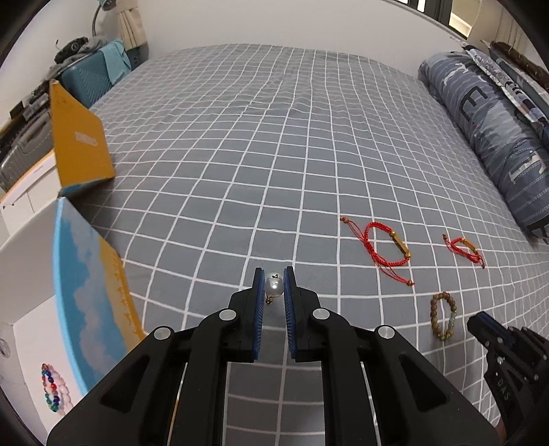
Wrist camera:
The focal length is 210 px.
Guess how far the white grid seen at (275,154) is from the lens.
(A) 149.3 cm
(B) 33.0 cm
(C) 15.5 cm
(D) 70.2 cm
(B) 33.0 cm
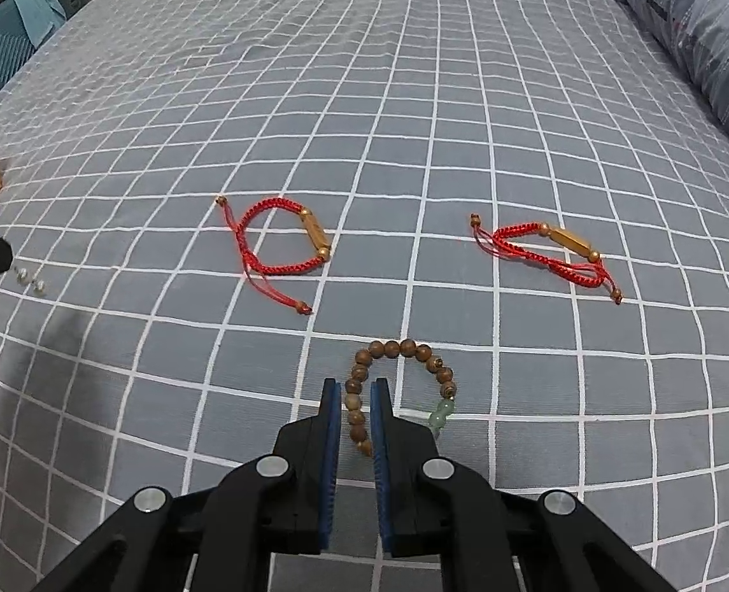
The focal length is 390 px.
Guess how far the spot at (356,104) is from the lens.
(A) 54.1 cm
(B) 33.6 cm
(B) 33.6 cm
